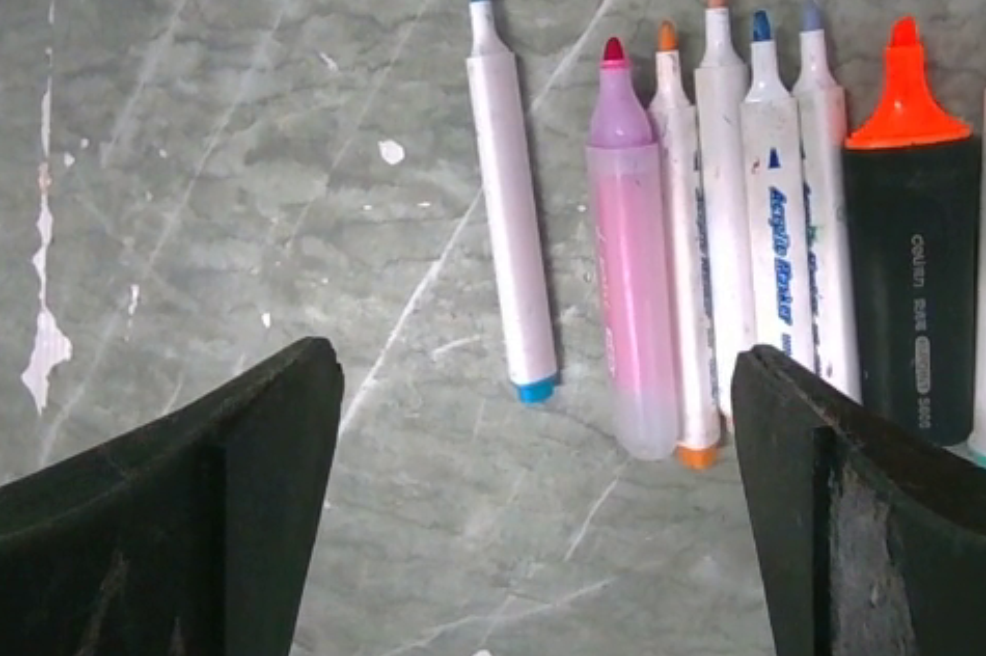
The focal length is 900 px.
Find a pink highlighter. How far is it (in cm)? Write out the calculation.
Position in the image: (623, 144)
Edge pixels: (612, 38), (652, 457)
Size in the image = √((652 − 612)² + (457 − 38)²) = 421 px
Actual size ≈ 10.3 cm
Distance = focal length × actual size ÷ size in the image = 900 × 10.3 ÷ 421 = 22.0 cm
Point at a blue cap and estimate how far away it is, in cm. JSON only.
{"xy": [532, 393], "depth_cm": 24.1}
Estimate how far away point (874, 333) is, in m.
0.210
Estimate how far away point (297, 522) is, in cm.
12.6
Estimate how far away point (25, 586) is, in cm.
6.3
